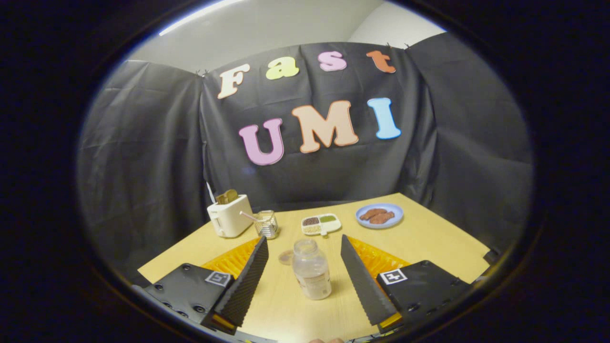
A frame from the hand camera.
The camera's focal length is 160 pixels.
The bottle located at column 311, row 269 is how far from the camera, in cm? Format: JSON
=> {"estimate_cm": 19.7}
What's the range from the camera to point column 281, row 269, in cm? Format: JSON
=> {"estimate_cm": 34.3}
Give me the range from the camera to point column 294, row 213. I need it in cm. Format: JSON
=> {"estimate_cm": 81.9}
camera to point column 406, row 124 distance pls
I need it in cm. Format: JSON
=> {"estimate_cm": 76.9}
